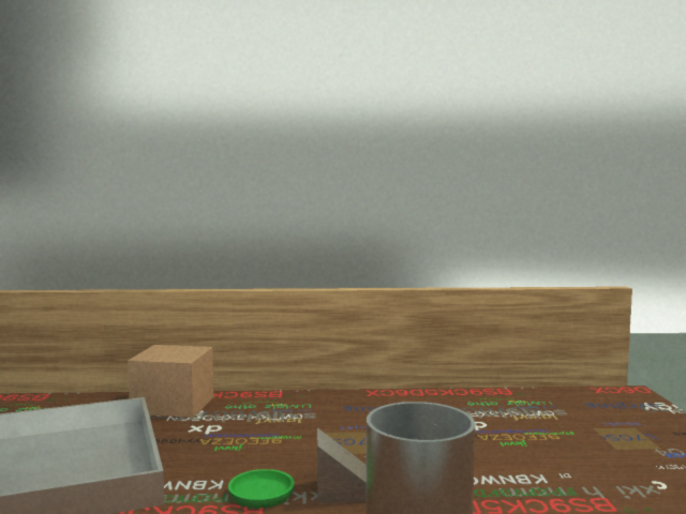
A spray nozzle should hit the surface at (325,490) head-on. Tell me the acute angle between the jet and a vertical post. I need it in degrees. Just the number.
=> 90
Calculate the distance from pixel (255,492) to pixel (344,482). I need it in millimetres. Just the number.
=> 86
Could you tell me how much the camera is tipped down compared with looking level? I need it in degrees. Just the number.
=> 7
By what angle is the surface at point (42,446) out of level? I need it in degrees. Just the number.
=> 0
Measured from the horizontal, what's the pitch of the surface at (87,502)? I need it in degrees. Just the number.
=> 90
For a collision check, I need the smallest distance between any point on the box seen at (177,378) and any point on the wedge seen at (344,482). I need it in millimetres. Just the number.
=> 232
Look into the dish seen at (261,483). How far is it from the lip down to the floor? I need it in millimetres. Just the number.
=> 8
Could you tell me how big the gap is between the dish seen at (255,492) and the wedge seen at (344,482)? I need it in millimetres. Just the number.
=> 22
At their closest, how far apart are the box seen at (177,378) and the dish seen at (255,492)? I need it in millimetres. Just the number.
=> 193
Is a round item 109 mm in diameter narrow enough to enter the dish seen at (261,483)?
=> No
